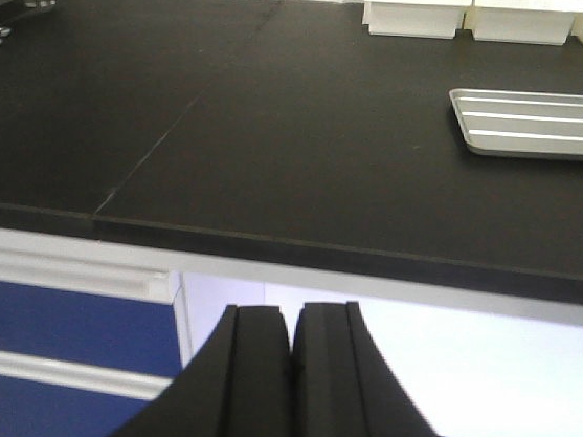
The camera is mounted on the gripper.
In this photo, of the tray at 555,126 and the surface at 87,428, the more distant one is the surface at 87,428.
Judging by eye, the surface at 330,213 is 0.399 m from the camera.
The surface at 6,286 and the surface at 233,165 are 0.252 m apart.
The segment joining the tray at 555,126 and the surface at 330,213 has a length of 0.281 m.
The distance between the camera and the surface at 233,165 comes out to 0.449 m.
The surface at 6,286 has a depth from the camera of 0.497 m.
The scene depth at the surface at 41,347 is 0.548 m.
From where the picture was taken, the surface at 333,184 is about 0.431 m away.
